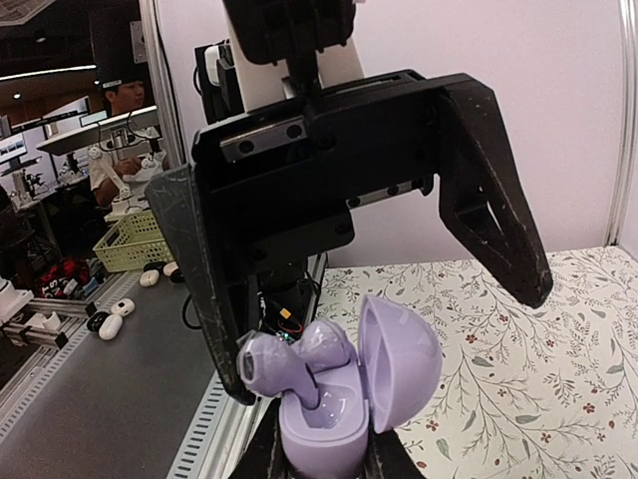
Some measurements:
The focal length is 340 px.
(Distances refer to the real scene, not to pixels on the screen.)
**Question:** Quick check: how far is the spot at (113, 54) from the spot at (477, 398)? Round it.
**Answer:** Straight-line distance, the spot at (113, 54) to the spot at (477, 398): 99 centimetres.

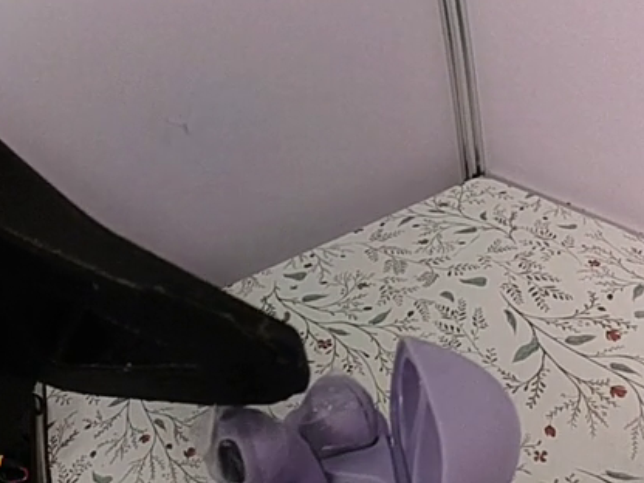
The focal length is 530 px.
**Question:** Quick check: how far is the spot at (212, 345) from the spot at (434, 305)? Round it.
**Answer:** Straight-line distance, the spot at (212, 345) to the spot at (434, 305): 51 centimetres.

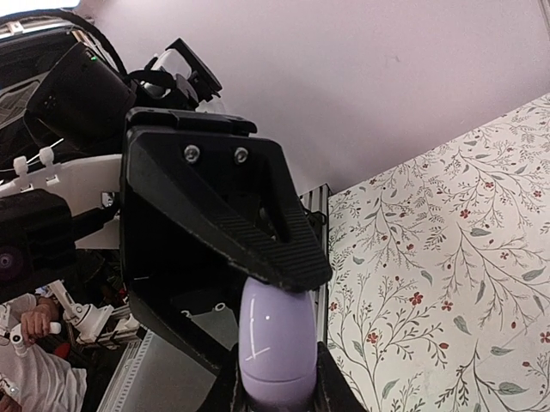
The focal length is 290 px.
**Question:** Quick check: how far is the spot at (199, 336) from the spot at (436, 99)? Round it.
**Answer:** Straight-line distance, the spot at (199, 336) to the spot at (436, 99): 68 centimetres.

